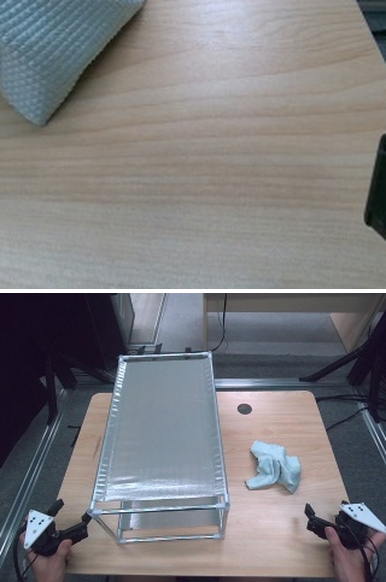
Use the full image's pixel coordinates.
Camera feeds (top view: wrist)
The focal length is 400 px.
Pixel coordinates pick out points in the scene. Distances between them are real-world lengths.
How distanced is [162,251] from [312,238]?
4.8cm

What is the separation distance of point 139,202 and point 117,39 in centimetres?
9.4

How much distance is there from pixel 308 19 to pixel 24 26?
141 millimetres

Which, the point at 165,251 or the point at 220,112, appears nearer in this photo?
the point at 165,251

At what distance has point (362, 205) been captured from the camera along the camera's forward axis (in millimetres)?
143

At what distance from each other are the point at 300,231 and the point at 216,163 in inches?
1.43

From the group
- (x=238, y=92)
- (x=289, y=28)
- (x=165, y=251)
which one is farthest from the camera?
(x=289, y=28)

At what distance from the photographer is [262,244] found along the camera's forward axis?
131 mm

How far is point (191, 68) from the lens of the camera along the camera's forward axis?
18.3 centimetres

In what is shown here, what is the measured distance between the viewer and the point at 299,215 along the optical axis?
0.455 ft

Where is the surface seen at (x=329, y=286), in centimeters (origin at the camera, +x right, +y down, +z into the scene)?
(4.0, 4.1, 12.4)

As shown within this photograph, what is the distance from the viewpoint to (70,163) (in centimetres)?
14.6

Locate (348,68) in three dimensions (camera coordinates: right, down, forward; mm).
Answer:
(69, -34, 186)

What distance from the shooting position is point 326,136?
6.33 inches

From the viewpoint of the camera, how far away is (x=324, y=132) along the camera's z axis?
16.2 centimetres

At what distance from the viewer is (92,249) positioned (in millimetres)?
126

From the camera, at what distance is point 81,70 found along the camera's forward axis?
0.532ft

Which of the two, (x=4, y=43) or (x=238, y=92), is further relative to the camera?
(x=238, y=92)

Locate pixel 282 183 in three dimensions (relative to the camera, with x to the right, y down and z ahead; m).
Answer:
(0.031, 0.014, 0.146)

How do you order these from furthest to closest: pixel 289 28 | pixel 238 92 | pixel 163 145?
1. pixel 289 28
2. pixel 238 92
3. pixel 163 145

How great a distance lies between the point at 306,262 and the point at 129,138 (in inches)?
2.99

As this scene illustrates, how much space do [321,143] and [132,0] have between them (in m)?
0.110

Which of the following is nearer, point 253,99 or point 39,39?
point 39,39
